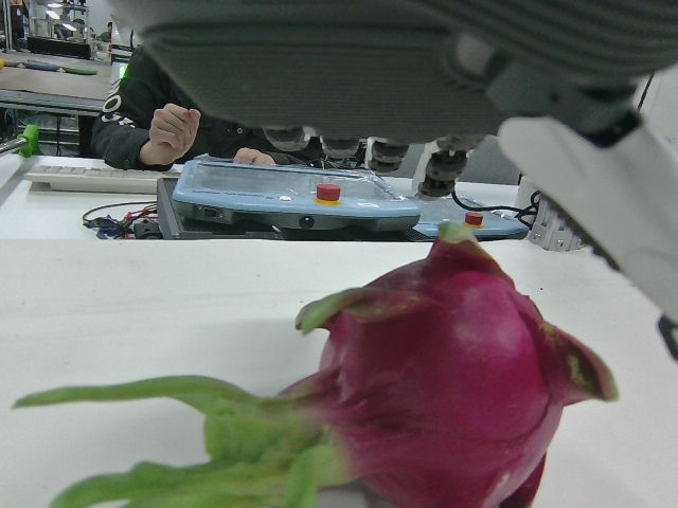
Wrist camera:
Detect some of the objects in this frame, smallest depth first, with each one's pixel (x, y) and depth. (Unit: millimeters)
pink dragon fruit: [438, 383]; 147 mm
blue control tablet: [208, 188]; 563 mm
white keyboard: [58, 178]; 785 mm

